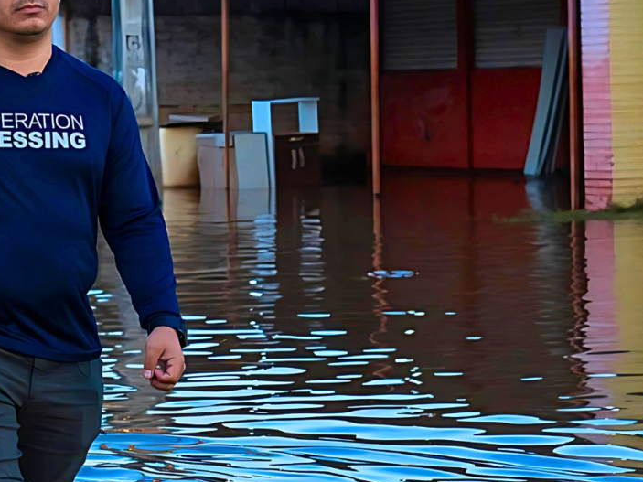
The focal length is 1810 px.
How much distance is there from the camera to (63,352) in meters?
4.34

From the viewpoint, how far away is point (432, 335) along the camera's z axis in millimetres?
10664

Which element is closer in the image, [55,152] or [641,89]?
[55,152]

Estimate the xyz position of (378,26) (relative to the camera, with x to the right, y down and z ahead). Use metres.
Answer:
(0.83, -3.15, 26.69)

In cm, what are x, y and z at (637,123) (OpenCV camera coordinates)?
(336, -125, 1939)

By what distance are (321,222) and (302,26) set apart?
1223 centimetres

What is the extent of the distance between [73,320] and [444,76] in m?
26.9

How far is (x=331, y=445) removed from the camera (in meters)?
7.36

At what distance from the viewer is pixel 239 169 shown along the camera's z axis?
26.5 meters

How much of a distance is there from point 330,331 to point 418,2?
844 inches

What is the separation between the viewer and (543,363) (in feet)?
31.0

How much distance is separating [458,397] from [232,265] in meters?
6.88

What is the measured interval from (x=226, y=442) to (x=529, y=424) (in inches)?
51.0

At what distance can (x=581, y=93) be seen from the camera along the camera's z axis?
20.8 meters

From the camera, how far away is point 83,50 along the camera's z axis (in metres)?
32.3

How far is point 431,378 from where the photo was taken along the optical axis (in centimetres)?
911

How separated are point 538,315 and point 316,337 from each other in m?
1.57

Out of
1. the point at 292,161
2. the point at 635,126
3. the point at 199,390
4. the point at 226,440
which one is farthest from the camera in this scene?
the point at 292,161

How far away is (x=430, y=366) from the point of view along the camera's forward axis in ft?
31.2

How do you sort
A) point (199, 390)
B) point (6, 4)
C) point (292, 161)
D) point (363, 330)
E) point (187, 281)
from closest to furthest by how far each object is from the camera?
1. point (6, 4)
2. point (199, 390)
3. point (363, 330)
4. point (187, 281)
5. point (292, 161)

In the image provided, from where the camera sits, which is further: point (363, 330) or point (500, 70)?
point (500, 70)

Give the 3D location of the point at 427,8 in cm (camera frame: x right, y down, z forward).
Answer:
(184, -404, 3153)

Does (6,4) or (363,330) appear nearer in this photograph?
(6,4)
